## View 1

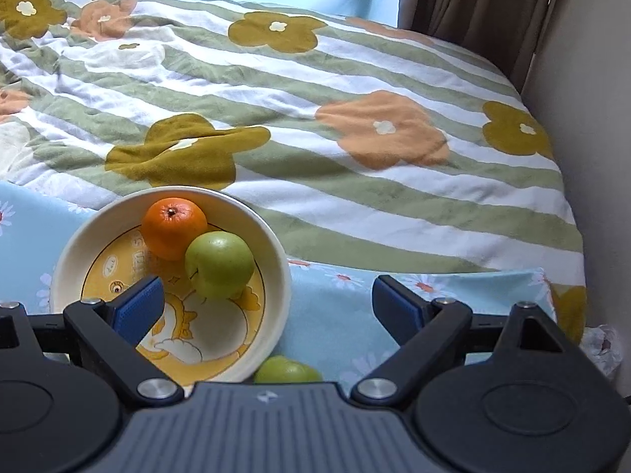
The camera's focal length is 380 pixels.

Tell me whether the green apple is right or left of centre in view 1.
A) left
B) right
A

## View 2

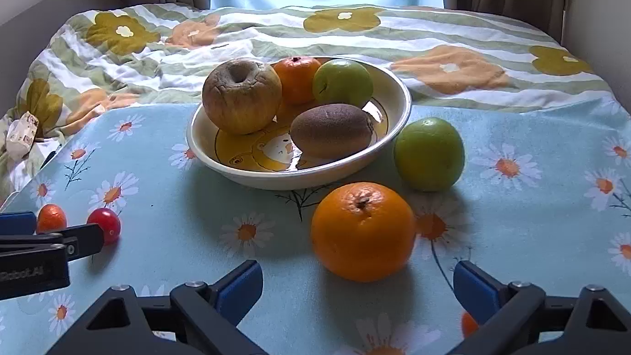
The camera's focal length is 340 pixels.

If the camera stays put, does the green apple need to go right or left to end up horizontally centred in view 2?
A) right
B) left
B

